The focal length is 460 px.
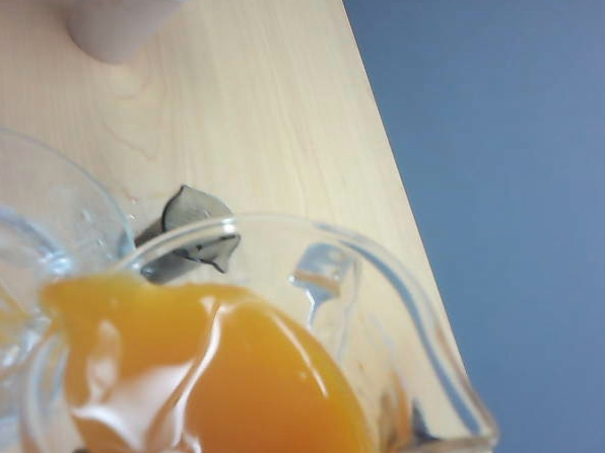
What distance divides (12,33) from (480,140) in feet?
1.604

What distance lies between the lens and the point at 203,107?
0.442 m

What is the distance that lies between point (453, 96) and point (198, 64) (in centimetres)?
33.1

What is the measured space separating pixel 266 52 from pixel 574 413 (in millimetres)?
525

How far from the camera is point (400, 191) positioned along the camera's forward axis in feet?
2.099

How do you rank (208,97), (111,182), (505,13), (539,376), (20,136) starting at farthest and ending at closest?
(505,13) → (539,376) → (208,97) → (111,182) → (20,136)

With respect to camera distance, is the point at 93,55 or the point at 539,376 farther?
the point at 539,376

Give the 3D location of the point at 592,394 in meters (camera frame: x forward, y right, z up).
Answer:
(0.468, 0.298, -0.173)

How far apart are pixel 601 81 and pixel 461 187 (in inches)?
7.30

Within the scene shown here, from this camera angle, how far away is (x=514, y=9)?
1.800ft

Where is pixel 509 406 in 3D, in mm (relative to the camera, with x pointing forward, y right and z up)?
(529, 239, -209)

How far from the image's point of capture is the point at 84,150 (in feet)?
1.120

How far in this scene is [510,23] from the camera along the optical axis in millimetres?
552

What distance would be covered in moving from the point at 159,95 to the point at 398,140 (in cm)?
36.2

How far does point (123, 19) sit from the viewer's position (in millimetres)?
346

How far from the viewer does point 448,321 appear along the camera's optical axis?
0.586 metres

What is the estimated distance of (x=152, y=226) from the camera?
35.2 centimetres

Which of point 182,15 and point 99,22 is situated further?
point 182,15

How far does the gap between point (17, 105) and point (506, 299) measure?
51.2 centimetres

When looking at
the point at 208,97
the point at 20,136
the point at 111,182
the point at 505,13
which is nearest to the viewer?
the point at 20,136

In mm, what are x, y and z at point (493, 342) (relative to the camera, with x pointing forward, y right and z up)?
(545, 228, -138)

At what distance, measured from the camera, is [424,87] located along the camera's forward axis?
2.077 feet

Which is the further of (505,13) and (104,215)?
(505,13)
